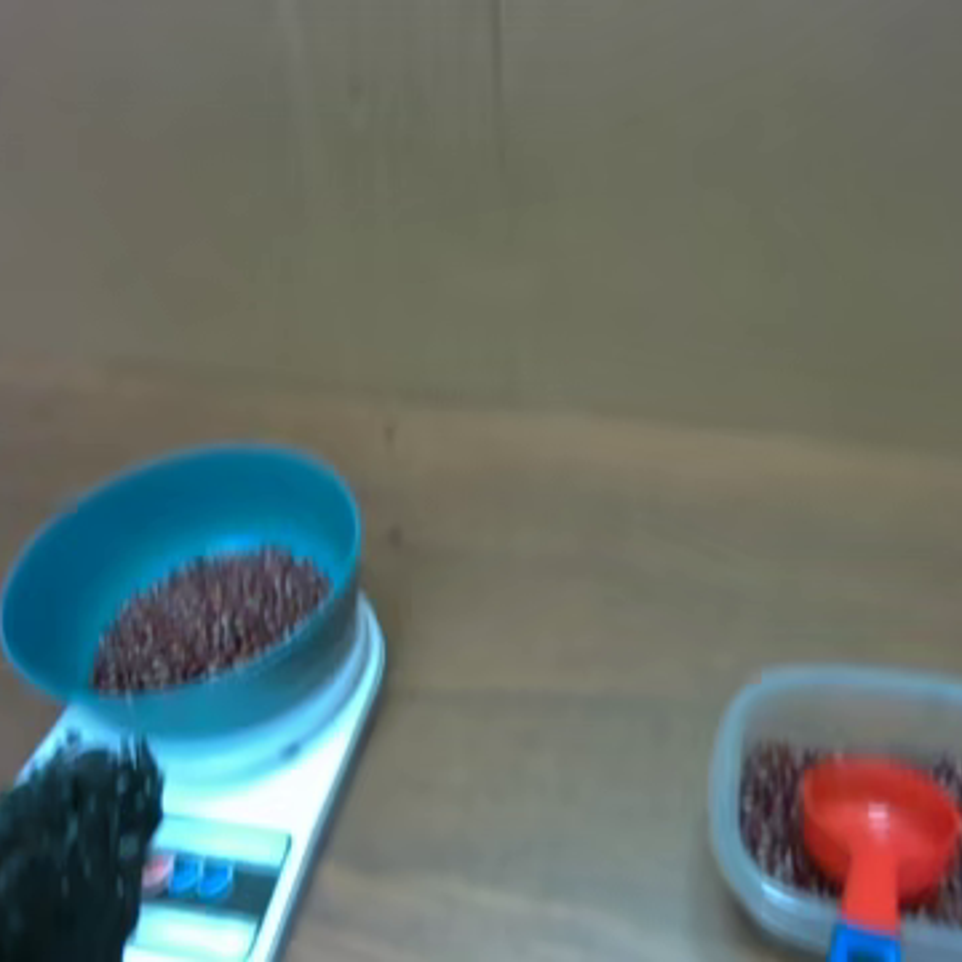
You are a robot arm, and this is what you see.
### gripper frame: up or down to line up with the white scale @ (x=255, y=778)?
Move down.

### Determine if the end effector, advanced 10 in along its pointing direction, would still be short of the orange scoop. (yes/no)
No

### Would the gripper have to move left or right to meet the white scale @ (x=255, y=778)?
I'm going with left.

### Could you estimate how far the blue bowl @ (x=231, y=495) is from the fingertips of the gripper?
I estimate 17.3 in.

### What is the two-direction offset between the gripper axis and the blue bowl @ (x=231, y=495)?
It's 7.9 in left and 5.5 in down.

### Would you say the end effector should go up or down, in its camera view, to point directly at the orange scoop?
In the picture, down.

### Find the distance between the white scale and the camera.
Approximately 16.2 in.

